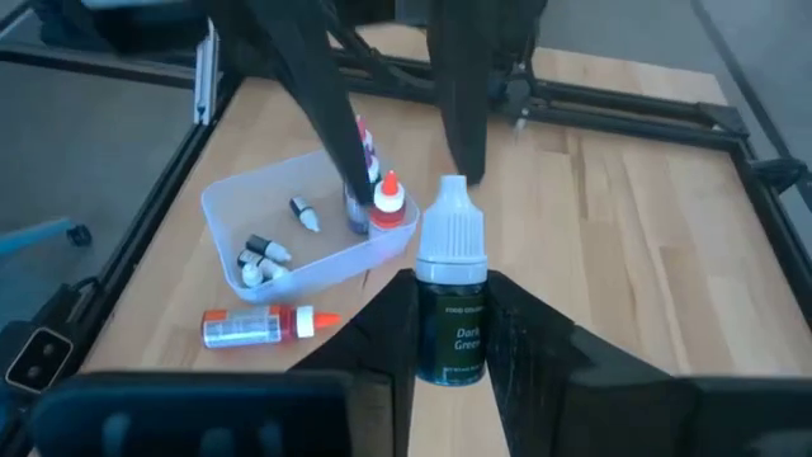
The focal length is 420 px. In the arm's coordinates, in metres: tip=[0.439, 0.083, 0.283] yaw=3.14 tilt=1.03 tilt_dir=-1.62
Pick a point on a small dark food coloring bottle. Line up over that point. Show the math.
Small dark food coloring bottle: at (452, 323)
Where the gripper would land: (444, 299)
Gap right in the image ≈ 0.000 m
Gap up in the image ≈ -0.011 m
Image right, in the arm's axes = (cos(yaw), sin(yaw)) = (cos(3.14), sin(3.14)) = (-1.000, 0.002)
Image up, in the arm's axes = (-sin(yaw), cos(yaw)) = (-0.002, -1.000)
Move = gap right × image right + gap up × image up = 0.000 × (-1.000, 0.002) + (-0.011) × (-0.002, -1.000) = (0.000, 0.011) m
Goal = tip + move = (0.439, 0.083) + (0.000, 0.011) = (0.439, 0.094) m
Distance to move = √(0.000² + 0.011²) = 0.011 m
Lined up already (within 0.02 m)? 0.011 < 0.02, so yes
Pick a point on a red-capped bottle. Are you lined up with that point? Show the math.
Red-capped bottle: at (254, 326)
Where the gripper would land: (444, 299)
Gap right in the image ≈ -0.121 m
Gap up in the image ≈ 0.103 m (as if seen from straight overhead; perspective puts the point's pixel below the landing spot)
Image right, in the arm's axes = (cos(yaw), sin(yaw)) = (cos(3.14), sin(3.14)) = (-1.000, 0.002)
Image up, in the arm's axes = (-sin(yaw), cos(yaw)) = (-0.002, -1.000)
Move = gap right × image right + gap up × image up = -0.121 × (-1.000, 0.002) + 0.103 × (-0.002, -1.000) = (0.121, -0.103) m
Goal = tip + move = (0.439, 0.083) + (0.121, -0.103) = (0.560, -0.020) m
Distance to move = √(0.121² + (-0.103)²) = 0.159 m
Lined up (within 0.02 m)? 0.159 ≥ 0.02, so no
